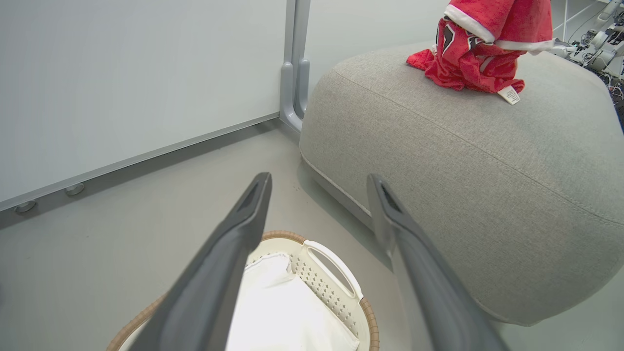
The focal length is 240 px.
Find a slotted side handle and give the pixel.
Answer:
(336, 273)

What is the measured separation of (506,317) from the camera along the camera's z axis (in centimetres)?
36.7

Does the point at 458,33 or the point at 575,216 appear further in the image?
the point at 458,33

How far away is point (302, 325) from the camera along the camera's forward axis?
37.9 centimetres

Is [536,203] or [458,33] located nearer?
[536,203]

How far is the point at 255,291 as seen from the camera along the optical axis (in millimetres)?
407

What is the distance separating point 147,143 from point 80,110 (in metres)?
0.142

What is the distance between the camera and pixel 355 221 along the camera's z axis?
61.1 centimetres

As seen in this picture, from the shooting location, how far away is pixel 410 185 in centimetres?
39.1

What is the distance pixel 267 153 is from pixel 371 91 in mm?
422

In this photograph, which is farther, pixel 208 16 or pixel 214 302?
pixel 208 16

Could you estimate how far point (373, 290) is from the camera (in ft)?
1.609

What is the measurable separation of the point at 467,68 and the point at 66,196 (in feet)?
2.852

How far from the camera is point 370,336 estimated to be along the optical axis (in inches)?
11.80

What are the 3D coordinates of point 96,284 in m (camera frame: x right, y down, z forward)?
(-0.408, 0.189, 0.414)

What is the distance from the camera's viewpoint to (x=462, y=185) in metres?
0.340

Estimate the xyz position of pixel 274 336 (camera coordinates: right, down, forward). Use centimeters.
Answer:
(-6.3, 24.2, 36.6)

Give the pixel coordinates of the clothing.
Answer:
[468,68]

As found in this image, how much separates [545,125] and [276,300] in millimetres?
509
